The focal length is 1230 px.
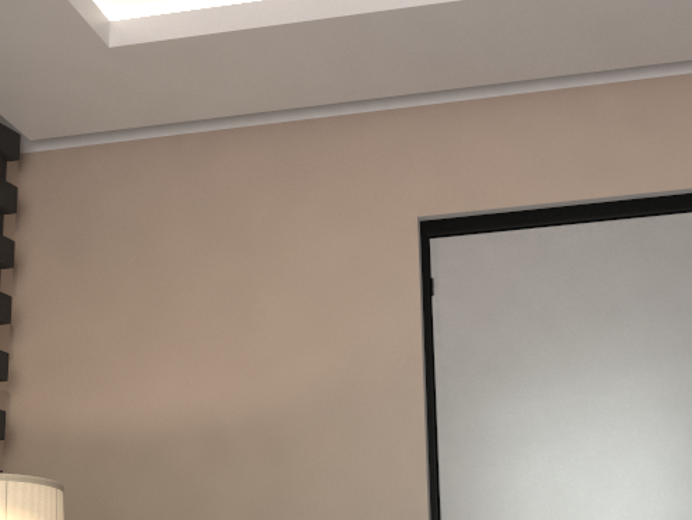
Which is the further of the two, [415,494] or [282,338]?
[282,338]

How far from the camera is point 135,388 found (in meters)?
4.24

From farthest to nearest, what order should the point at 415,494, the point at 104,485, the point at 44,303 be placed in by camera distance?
the point at 44,303, the point at 104,485, the point at 415,494

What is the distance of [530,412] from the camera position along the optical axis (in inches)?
154

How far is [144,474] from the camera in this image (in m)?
4.13

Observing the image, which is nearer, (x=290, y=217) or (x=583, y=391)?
(x=583, y=391)

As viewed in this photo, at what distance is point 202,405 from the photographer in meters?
4.15

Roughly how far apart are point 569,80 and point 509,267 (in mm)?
672

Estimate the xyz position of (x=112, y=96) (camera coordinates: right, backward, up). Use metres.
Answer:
(-0.77, -4.22, 0.54)

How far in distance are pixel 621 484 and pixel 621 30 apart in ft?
4.62

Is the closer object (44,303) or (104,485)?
(104,485)

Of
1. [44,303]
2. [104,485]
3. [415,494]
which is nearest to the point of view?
[415,494]

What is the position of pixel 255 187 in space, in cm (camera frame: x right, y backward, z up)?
(-31, -436, 25)

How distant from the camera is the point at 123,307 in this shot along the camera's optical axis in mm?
4347

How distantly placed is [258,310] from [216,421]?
0.40 m

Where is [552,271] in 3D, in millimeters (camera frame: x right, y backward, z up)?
(684, -4047, -37)

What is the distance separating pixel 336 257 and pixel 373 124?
49 cm

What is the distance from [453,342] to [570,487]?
62 cm

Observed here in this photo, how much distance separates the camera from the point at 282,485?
3.99 m

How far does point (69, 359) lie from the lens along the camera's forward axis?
4335mm

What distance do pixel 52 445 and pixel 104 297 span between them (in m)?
0.54

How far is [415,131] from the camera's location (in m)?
4.28

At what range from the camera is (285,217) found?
4298 millimetres
